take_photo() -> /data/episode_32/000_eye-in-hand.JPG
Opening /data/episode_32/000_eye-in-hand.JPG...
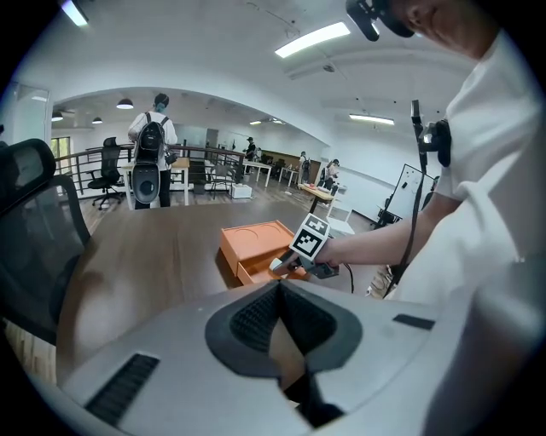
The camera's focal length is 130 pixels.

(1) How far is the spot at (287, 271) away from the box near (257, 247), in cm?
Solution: 12.1
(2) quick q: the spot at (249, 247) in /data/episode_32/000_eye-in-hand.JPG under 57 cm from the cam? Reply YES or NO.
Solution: YES
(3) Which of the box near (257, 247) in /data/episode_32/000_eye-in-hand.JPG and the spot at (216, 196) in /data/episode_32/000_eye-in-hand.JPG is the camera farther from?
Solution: spot at (216, 196) in /data/episode_32/000_eye-in-hand.JPG
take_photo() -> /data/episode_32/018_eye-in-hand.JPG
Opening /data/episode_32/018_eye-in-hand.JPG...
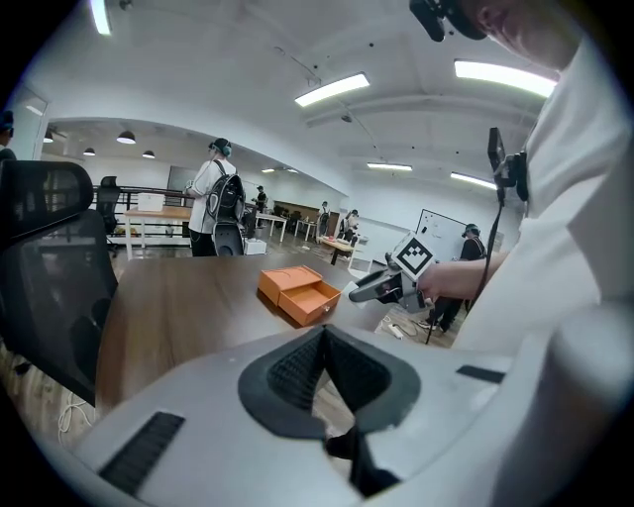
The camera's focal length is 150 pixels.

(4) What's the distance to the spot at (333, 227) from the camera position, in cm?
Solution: 569.4
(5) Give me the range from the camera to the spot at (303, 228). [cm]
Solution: 575.4
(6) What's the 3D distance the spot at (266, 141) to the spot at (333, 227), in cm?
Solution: 369.5
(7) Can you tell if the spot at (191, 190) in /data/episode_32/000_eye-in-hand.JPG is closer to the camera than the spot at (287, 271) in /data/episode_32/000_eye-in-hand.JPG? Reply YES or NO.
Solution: NO
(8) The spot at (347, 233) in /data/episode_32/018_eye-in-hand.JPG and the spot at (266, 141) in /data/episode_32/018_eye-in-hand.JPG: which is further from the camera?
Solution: spot at (347, 233) in /data/episode_32/018_eye-in-hand.JPG
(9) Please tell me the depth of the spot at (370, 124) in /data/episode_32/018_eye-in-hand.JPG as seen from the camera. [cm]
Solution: 269.9
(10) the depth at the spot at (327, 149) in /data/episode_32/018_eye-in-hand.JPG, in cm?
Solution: 417.9
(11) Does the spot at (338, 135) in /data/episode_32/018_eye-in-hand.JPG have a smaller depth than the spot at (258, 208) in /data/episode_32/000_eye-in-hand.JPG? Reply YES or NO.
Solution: NO
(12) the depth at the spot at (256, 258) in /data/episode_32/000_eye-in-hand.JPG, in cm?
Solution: 38.0
